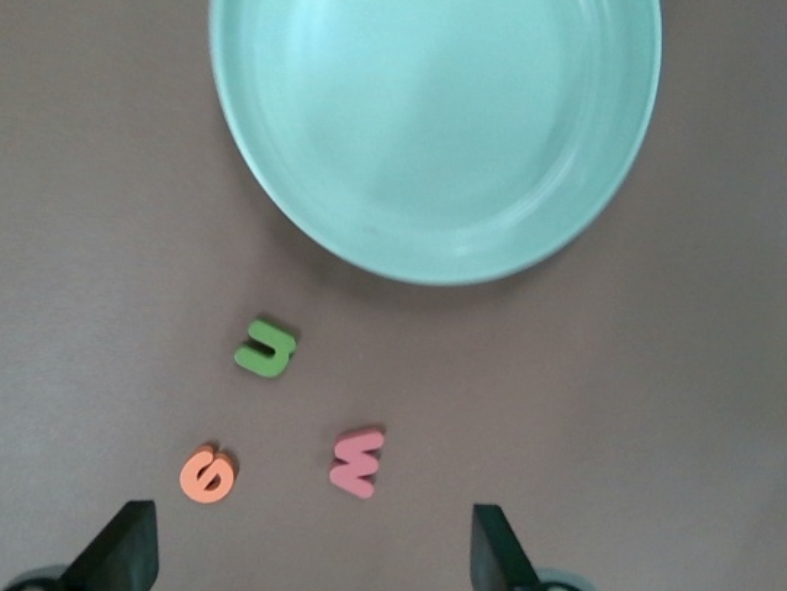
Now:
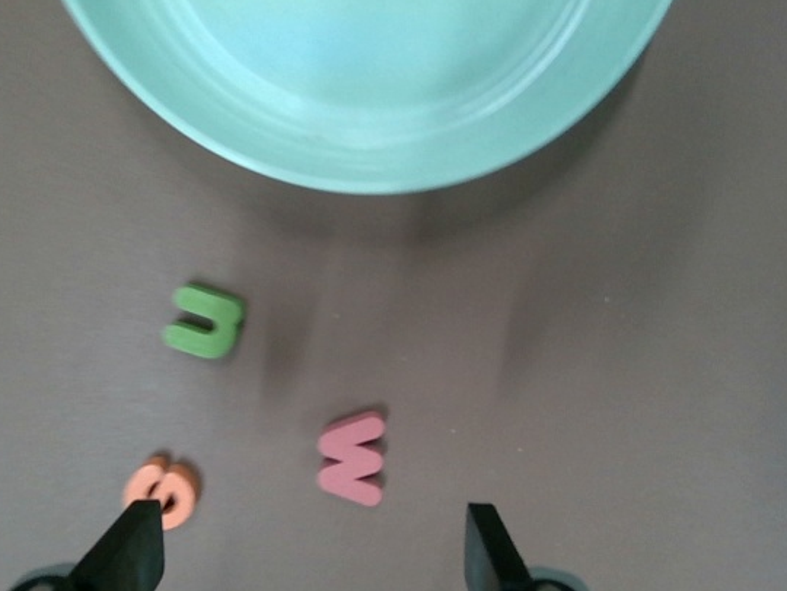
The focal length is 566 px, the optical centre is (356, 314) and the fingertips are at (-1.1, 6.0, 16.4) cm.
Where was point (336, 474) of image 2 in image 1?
[343, 472]
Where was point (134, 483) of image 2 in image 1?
[188, 465]
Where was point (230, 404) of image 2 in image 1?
[273, 412]
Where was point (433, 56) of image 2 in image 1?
[459, 183]
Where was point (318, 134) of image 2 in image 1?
[373, 228]
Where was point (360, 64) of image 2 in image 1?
[408, 182]
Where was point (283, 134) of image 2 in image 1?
[351, 225]
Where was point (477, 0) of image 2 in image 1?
[494, 149]
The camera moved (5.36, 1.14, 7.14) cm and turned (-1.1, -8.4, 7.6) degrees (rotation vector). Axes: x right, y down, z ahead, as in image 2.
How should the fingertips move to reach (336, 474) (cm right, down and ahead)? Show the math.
Match in image 1: (343, 472)
Lens distortion: small
Corrected for the turn = (343, 472) rotated by (1.1, 8.4, -7.6) degrees = (446, 457)
Parallax in x = 446 - 336 = 110 px
Pixels from centre = 446 - 356 = 90 px
Depth = (focal length * move right - pixels from centre * move ahead) / parallax = (566 * 5.36 - 90 * 7.14) / 110 = (3033.76 - 642.6) / 110 = 2391.16 / 110 = 21.7 cm
Right of the camera = (x - centre x) * depth / focal length = (336 - 356) * 21.7 / 566 = -0.8 cm
Down from the camera = (y - centre y) * depth / focal length = (474 - 314) * 21.7 / 566 = 6.1 cm
From the fingertips = (right, down, depth) - fingertips = (-0.8, 6.1, 21.7) - (-1.1, 6.0, 16.4) = (0.3, 0.1, 5.3) cm
Is that point where the fingertips would close? no
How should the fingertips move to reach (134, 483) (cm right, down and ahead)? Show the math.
Match in image 1: (188, 465)
Lens distortion: small
Corrected for the turn = (188, 465) rotated by (1.1, 8.4, -7.6) degrees = (295, 464)
Parallax in x = 295 - 134 = 161 px
Pixels from centre = 295 - 356 = -61 px
Depth = (focal length * move right - pixels from centre * move ahead) / parallax = (566 * 5.36 - (-61) * 7.14) / 161 = (3033.76 - (-435.54)) / 161 = 3469.3 / 161 = 21.5 cm
Right of the camera = (x - centre x) * depth / focal length = (134 - 356) * 21.5 / 566 = -8.4 cm
Down from the camera = (y - centre y) * depth / focal length = (483 - 314) * 21.5 / 566 = 6.4 cm
From the fingertips = (right, down, depth) - fingertips = (-8.4, 6.4, 21.5) - (-1.1, 6.0, 16.4) = (-7.3, 0.4, 5.1) cm
Is that point where the fingertips would close? no
